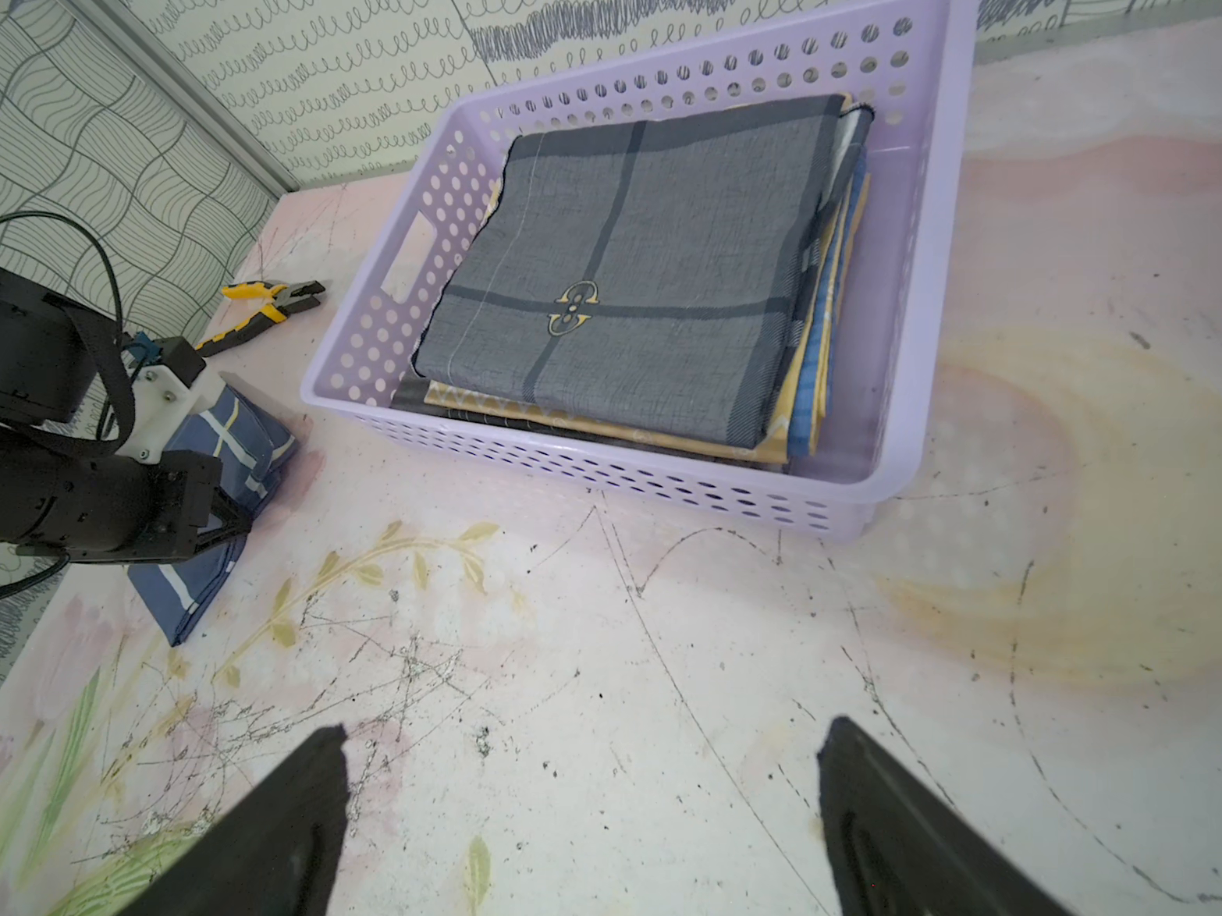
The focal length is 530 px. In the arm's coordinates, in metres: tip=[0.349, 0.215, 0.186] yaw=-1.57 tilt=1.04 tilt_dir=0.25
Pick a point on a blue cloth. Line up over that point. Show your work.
Blue cloth: at (799, 431)
Going straight down, the gripper lands at: (732, 771)
Offset right in the image ≈ 0.055 m
Offset up in the image ≈ 0.123 m
Image right, in the arm's axes = (cos(yaw), sin(yaw)) = (cos(-1.57), sin(-1.57)) = (0.001, -1.000)
Image up, in the arm's axes = (-sin(yaw), cos(yaw)) = (1.000, 0.001)
Move = offset right × image right + offset up × image up = 0.055 × (0.001, -1.000) + 0.123 × (1.000, 0.001) = (0.123, -0.055) m
New position = tip + move = (0.349, 0.215) + (0.123, -0.055) = (0.472, 0.160) m
Distance to move = √(0.123² + (-0.055)²) = 0.135 m
Lined up already (within 0.02 m)? 0.135 ≥ 0.02, so no
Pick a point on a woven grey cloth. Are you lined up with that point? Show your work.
Woven grey cloth: at (622, 297)
Going straight down, the gripper lands at: (732, 771)
Offset right in the image ≈ -0.020 m
Offset up in the image ≈ 0.215 m
Image right, in the arm's axes = (cos(yaw), sin(yaw)) = (cos(-1.57), sin(-1.57)) = (0.001, -1.000)
Image up, in the arm's axes = (-sin(yaw), cos(yaw)) = (1.000, 0.001)
Move = offset right × image right + offset up × image up = -0.020 × (0.001, -1.000) + 0.215 × (1.000, 0.001) = (0.215, 0.020) m
New position = tip + move = (0.349, 0.215) + (0.215, 0.020) = (0.564, 0.235) m
Distance to move = √(0.215² + 0.020²) = 0.216 m
Lined up (within 0.02 m)? 0.216 ≥ 0.02, so no
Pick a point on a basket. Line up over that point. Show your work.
Basket: at (888, 50)
Going straight down, the gripper lands at: (732, 771)
Offset right in the image ≈ 0.138 m
Offset up in the image ≈ 0.311 m
Image right, in the arm's axes = (cos(yaw), sin(yaw)) = (cos(-1.57), sin(-1.57)) = (0.001, -1.000)
Image up, in the arm's axes = (-sin(yaw), cos(yaw)) = (1.000, 0.001)
Move = offset right × image right + offset up × image up = 0.138 × (0.001, -1.000) + 0.311 × (1.000, 0.001) = (0.311, -0.138) m
New position = tip + move = (0.349, 0.215) + (0.311, -0.138) = (0.660, 0.077) m
Distance to move = √(0.311² + (-0.138)²) = 0.340 m
Lined up already (within 0.02 m)? 0.340 ≥ 0.02, so no
